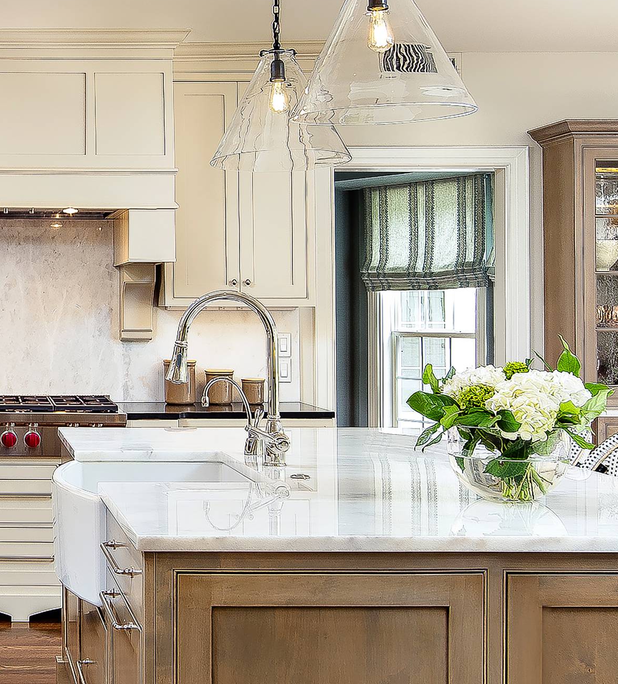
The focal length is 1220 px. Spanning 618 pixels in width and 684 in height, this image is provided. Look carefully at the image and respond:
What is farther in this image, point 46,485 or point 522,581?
point 46,485

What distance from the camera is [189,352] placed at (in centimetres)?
587

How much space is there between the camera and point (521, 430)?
7.60 feet

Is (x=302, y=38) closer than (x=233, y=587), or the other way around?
(x=233, y=587)

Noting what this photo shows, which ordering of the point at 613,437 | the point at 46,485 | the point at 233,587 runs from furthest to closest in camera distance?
the point at 46,485
the point at 613,437
the point at 233,587

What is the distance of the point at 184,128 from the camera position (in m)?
5.50

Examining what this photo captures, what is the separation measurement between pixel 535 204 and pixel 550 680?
4074 mm

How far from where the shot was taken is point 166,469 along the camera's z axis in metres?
3.46

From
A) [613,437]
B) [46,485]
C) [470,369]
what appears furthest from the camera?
[46,485]

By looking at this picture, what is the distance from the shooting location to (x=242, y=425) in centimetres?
514

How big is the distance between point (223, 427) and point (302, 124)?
183cm

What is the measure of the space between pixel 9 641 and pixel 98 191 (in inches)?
75.4

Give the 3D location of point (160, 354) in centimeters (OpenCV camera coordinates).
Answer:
(-70, 6, 573)

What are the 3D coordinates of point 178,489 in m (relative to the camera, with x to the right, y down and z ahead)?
(-0.28, 0.31, 2.57)

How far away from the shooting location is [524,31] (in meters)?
5.41

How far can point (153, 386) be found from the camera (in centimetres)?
573

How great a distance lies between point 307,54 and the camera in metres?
5.63

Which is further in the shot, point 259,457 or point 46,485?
point 46,485

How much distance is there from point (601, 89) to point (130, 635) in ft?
14.4

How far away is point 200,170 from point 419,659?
12.4 ft

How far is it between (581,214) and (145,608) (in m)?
3.99

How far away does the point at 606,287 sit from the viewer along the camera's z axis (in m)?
5.58

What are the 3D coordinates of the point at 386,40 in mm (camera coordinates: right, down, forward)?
(160, -632, 2608)
